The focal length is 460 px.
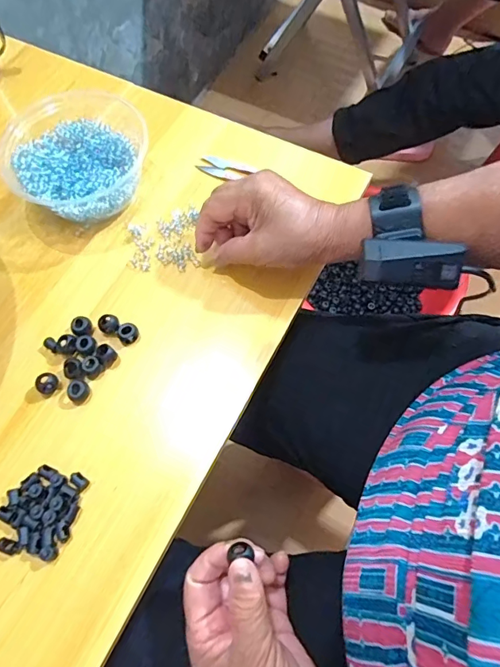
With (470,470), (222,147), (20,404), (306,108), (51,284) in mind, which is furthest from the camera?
(306,108)

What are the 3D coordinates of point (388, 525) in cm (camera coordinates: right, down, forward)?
(8.5, 11.8, 28.2)

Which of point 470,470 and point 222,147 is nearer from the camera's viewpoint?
point 470,470

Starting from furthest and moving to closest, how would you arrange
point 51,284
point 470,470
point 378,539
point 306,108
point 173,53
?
point 306,108
point 173,53
point 51,284
point 378,539
point 470,470

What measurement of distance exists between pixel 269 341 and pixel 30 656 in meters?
0.288

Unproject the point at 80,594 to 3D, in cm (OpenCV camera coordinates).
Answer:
(-12.3, 18.9, 33.1)

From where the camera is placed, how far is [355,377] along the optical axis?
0.407 m

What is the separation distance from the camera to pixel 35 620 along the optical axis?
323 mm

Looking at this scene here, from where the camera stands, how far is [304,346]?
1.378 feet

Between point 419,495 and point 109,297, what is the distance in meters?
0.298

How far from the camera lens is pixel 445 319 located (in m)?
0.437

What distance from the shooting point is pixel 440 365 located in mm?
387

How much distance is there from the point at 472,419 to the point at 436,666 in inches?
4.63

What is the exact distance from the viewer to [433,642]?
217 mm

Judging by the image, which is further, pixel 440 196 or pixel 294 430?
pixel 294 430

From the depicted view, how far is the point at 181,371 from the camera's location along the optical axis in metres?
0.398

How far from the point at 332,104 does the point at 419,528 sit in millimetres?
1210

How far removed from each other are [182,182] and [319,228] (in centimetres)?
17.5

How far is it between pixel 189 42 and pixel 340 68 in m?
0.414

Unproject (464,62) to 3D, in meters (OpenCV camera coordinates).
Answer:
(0.373, -0.470, 0.797)

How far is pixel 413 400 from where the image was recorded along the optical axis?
37.6 cm

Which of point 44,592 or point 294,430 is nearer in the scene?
point 44,592

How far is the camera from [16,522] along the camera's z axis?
33.9 cm
